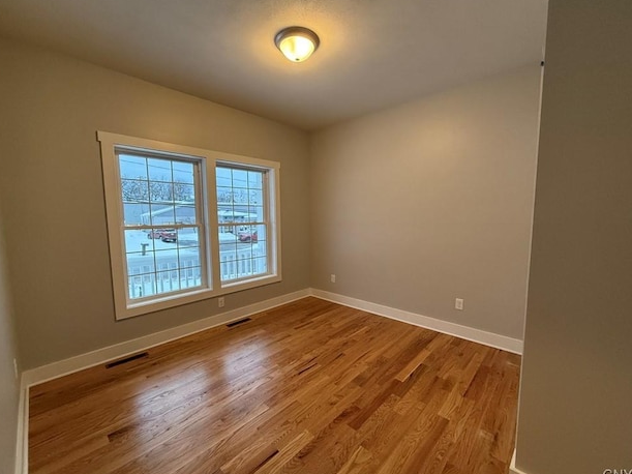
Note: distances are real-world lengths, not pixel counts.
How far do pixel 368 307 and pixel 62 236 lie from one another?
3.31 metres

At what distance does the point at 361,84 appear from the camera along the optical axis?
2.64 m

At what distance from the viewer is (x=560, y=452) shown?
1111 mm

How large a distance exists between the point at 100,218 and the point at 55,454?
1.71m

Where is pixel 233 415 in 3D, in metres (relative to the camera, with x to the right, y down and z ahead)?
(-0.55, 1.19, 1.73)

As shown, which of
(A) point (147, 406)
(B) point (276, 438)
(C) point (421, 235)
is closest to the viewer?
(B) point (276, 438)

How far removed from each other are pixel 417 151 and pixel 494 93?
834 mm

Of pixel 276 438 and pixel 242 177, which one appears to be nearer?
pixel 276 438

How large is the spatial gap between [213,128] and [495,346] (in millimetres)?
3820

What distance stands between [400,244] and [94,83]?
3.41 metres

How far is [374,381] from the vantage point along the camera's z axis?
207cm

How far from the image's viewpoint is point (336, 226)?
3.93 meters

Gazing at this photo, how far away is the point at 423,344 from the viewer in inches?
105

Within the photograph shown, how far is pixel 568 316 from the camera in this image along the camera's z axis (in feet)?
3.49

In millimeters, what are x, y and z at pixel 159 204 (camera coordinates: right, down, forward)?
(-1666, -345, 2813)

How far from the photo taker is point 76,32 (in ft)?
6.19

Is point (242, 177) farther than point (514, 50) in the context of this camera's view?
Yes

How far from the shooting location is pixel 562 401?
1096 mm

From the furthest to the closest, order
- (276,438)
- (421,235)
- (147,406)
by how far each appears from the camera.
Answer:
(421,235)
(147,406)
(276,438)

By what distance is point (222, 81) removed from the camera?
2.56 m

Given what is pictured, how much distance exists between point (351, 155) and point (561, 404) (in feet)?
10.4

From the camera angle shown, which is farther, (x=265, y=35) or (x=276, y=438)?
(x=265, y=35)

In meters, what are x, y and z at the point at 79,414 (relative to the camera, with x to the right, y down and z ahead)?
(-1.59, 1.19, 1.75)
